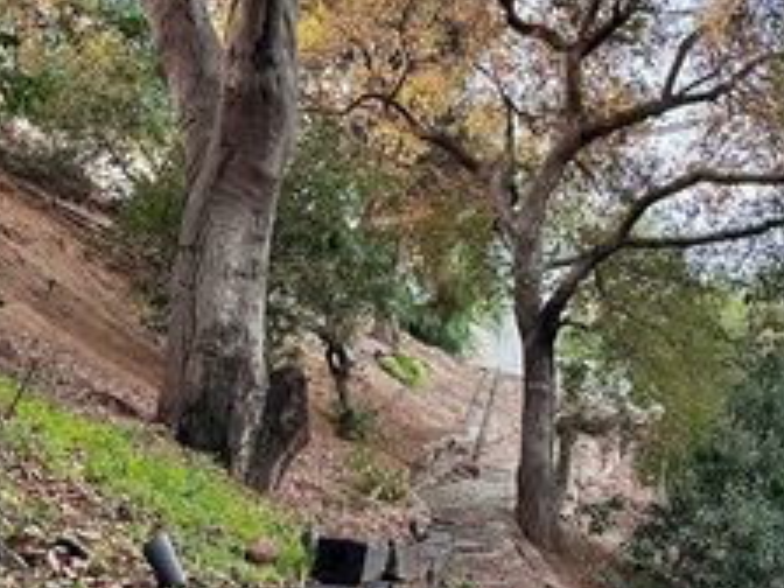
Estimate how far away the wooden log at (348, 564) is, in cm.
525.8
